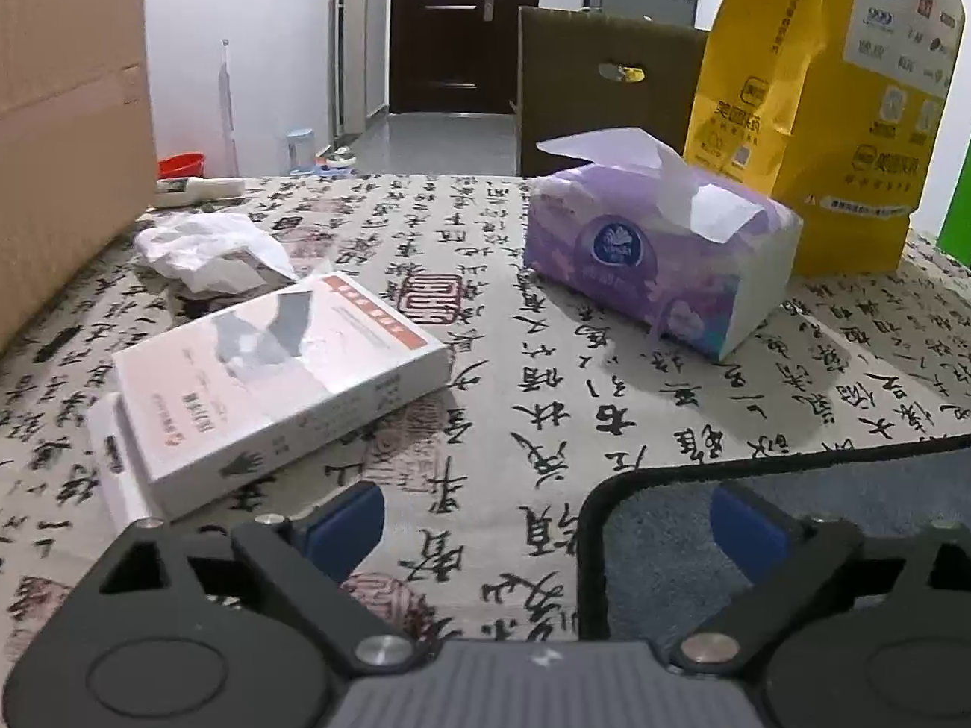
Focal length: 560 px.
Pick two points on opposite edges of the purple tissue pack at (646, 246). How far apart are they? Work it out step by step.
Physical span ≈ 8.4 cm
Opposite edges: (614, 310), (689, 165)
Span in pixels = √((689 − 614)² + (310 − 165)²) = 163 px
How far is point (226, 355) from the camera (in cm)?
20.1
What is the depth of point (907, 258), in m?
0.445
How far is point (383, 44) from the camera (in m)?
3.637
